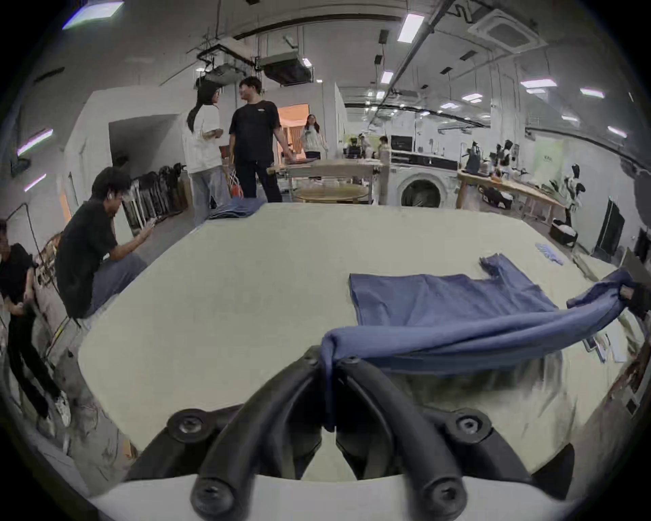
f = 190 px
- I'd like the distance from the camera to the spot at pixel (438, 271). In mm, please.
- 494 mm
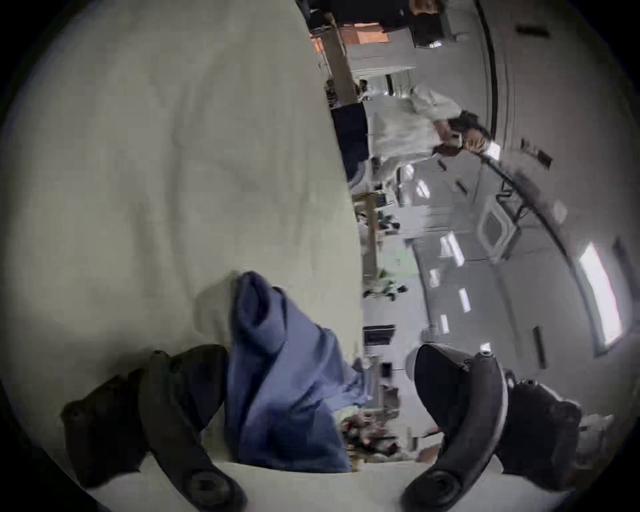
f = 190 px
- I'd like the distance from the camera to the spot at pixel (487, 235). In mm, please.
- 2972 mm
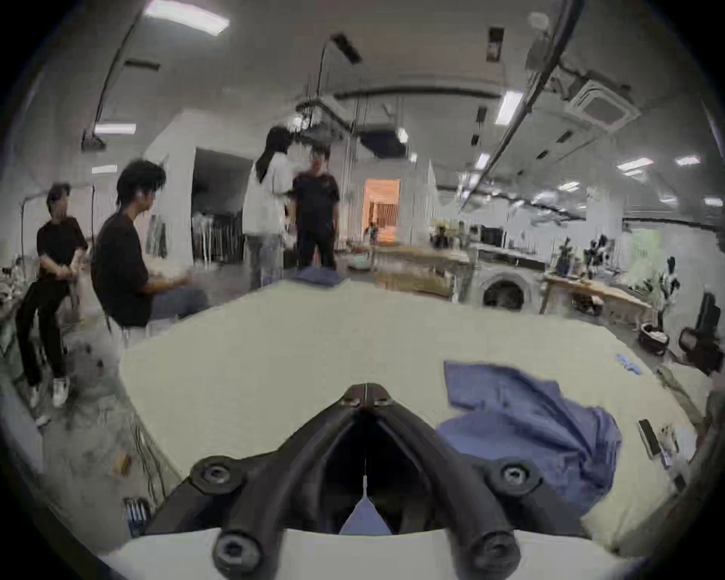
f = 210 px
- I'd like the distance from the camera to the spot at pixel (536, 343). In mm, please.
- 658 mm
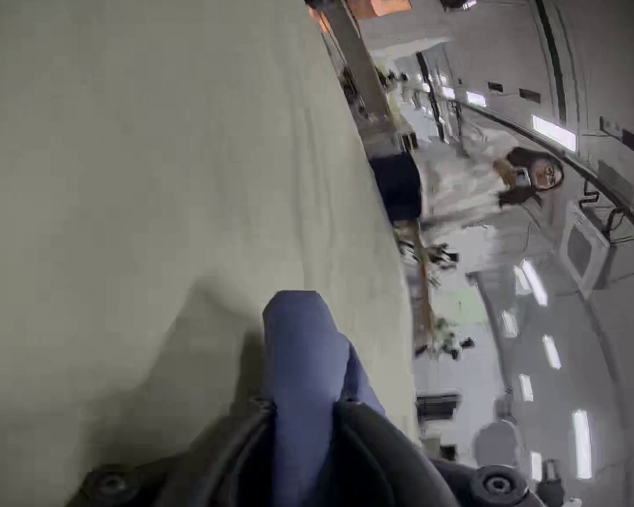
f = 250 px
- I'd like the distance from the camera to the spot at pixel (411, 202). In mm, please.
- 1176 mm
